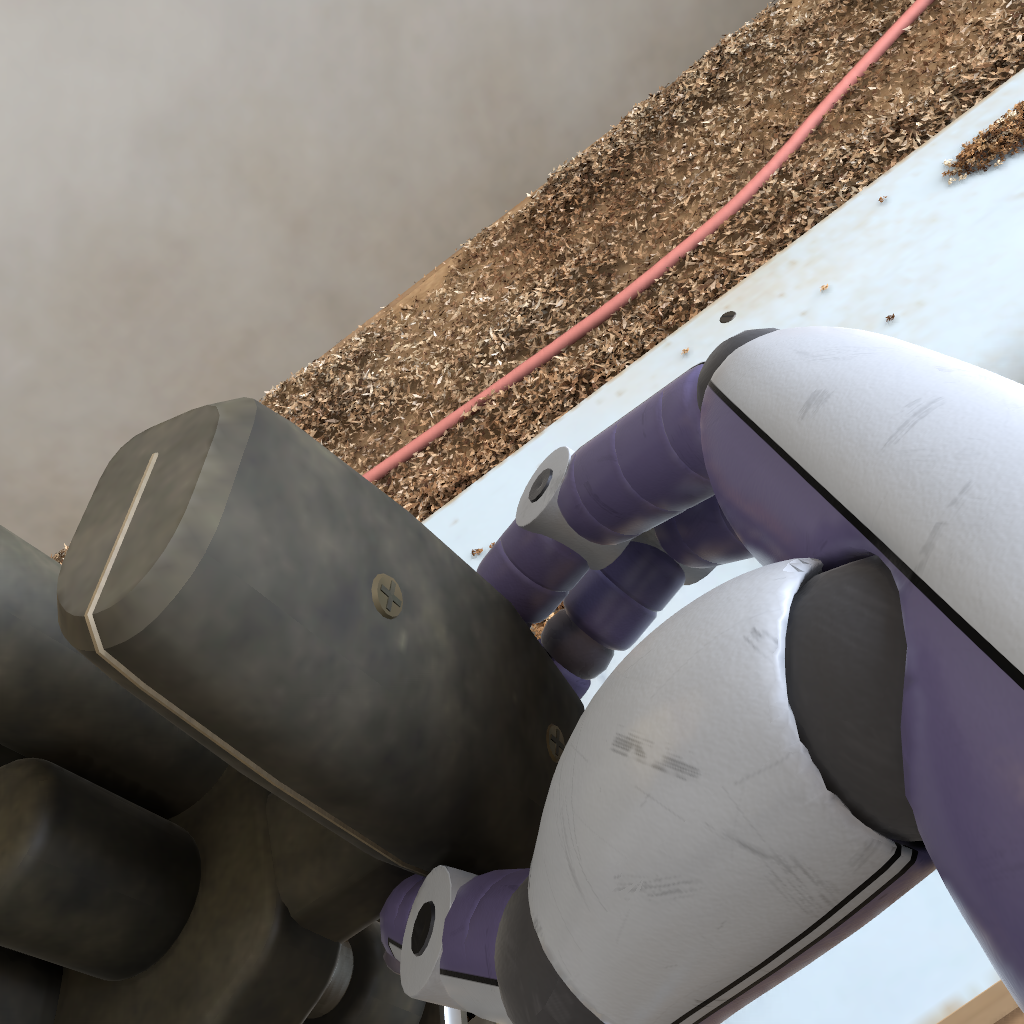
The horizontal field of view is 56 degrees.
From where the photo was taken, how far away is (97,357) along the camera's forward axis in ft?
6.87

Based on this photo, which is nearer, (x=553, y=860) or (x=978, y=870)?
(x=978, y=870)

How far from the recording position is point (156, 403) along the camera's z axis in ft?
7.17

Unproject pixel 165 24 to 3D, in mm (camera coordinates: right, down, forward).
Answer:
(-657, -925, 1829)

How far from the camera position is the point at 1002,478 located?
76 mm

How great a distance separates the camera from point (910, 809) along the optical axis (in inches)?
3.03

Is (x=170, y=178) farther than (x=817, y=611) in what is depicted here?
Yes

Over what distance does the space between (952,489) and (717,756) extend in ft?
0.10

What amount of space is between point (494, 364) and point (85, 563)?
1.367 ft

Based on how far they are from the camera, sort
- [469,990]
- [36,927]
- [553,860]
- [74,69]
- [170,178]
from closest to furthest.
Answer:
[553,860]
[469,990]
[36,927]
[74,69]
[170,178]

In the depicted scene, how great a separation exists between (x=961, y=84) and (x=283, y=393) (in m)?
0.44

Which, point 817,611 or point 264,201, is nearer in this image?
point 817,611

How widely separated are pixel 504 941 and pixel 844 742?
0.178 feet

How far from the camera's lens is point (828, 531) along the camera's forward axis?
9.0cm

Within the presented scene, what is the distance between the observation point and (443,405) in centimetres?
53.2

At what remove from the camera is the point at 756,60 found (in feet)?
1.94

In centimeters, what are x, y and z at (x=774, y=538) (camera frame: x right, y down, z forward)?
(2.8, 0.3, 10.2)

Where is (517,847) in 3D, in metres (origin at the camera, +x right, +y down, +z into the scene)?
(0.001, 0.055, 0.158)

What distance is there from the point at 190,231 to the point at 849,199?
1.85 meters

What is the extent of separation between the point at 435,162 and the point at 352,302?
361 mm

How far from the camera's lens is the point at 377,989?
0.21 m

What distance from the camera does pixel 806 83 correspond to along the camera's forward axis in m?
0.55

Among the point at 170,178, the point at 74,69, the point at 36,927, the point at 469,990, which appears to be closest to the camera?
the point at 469,990
